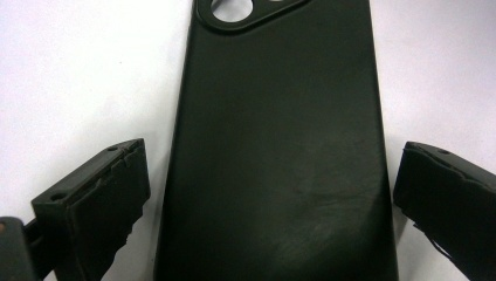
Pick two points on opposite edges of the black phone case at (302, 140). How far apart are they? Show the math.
Physical size ≈ 7.6 cm
Endpoints: (174, 140), (383, 140)
Size in pixels = 383 − 174 = 209 px
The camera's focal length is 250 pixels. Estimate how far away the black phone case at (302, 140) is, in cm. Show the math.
Depth = focal length × physical size / size in pixels = 250 × 7.6 / 209 = 9.1 cm
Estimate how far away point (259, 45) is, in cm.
10.3
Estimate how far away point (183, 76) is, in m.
0.10
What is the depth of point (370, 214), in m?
0.09
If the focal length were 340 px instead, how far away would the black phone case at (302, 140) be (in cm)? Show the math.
Depth = focal length × physical size / size in pixels = 340 × 7.6 / 209 = 12.4 cm
